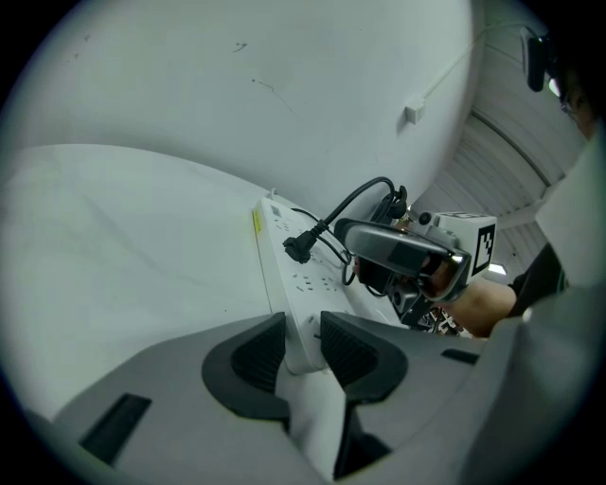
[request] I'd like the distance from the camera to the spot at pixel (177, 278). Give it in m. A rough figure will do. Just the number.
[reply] 0.09
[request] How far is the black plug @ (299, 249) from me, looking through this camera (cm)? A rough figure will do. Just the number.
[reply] 15
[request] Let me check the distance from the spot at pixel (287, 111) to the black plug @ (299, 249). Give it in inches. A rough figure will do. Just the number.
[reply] 12
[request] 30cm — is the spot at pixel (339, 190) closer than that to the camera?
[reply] no
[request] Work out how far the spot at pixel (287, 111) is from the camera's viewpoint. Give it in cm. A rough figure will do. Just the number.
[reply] 24
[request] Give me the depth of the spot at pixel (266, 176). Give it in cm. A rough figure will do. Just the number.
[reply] 34
